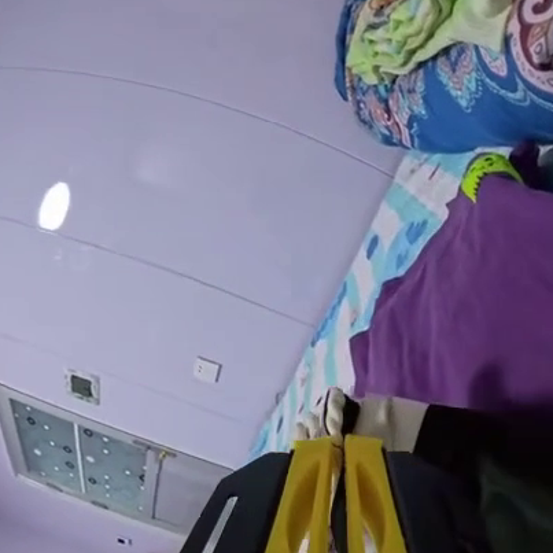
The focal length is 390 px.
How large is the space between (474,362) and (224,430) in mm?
1368

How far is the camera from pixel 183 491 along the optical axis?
1631mm

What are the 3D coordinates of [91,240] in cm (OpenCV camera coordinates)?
(-56.2, -14.4, 117.8)

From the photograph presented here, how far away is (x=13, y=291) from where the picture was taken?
1.294 metres

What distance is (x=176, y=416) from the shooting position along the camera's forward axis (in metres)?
1.420

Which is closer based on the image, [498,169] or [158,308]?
[498,169]

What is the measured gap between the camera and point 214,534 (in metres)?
0.070

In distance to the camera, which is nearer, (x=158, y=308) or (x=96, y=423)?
(x=158, y=308)

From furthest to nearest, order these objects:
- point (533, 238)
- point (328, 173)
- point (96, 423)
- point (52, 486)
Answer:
point (52, 486), point (96, 423), point (328, 173), point (533, 238)

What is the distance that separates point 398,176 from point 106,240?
0.833 m

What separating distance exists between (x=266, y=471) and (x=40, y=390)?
1.779 metres

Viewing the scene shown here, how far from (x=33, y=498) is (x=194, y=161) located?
2244mm

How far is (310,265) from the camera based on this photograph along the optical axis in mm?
1101

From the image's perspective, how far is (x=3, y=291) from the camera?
1.301 metres

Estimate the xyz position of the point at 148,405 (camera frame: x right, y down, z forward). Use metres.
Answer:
(-0.508, 0.464, 1.423)

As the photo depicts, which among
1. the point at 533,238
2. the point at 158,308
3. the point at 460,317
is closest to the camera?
the point at 533,238

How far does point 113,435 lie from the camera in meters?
1.539

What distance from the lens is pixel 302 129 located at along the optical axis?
3.232 feet

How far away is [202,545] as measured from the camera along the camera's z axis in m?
0.067

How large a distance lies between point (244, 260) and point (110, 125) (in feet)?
1.772

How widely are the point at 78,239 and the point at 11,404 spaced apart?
0.989m

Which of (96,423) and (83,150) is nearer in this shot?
(83,150)

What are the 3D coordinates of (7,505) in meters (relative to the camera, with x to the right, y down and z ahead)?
(-1.982, 1.344, 2.061)
